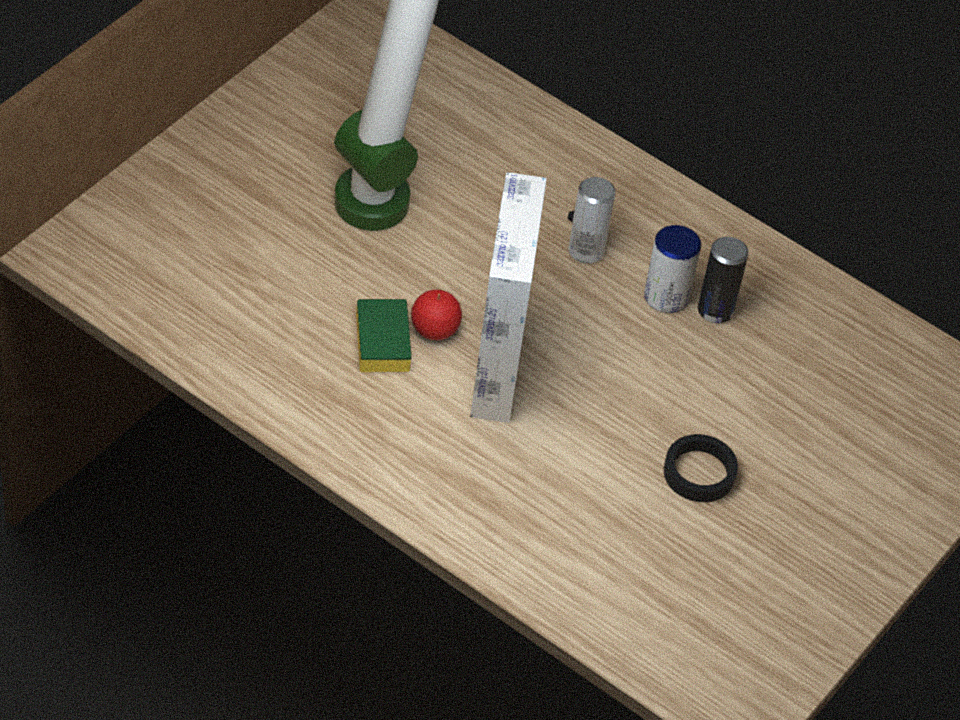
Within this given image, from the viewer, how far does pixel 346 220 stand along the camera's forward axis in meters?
3.825

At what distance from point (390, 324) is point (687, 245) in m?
0.431

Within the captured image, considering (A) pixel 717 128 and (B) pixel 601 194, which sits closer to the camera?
(B) pixel 601 194

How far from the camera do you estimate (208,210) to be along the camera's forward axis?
3.825 metres

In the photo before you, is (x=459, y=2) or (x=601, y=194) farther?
(x=459, y=2)

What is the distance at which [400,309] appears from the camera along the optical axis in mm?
3692

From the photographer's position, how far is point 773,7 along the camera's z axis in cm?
515.7

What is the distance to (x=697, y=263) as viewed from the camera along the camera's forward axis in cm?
372.5

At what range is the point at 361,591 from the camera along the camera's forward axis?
4.185 meters

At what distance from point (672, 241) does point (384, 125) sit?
17.16 inches

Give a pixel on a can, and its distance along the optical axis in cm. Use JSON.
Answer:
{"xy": [591, 220], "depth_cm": 374.9}

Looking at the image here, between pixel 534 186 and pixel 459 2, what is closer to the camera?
pixel 534 186

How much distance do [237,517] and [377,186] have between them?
0.751 meters

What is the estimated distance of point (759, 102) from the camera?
4.982 meters

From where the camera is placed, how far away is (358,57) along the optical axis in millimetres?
4057

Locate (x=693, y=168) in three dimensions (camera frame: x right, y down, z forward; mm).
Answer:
(393, -353, 4855)

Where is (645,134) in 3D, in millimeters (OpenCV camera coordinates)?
(308, -419, 4900)

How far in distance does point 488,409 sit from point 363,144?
433mm
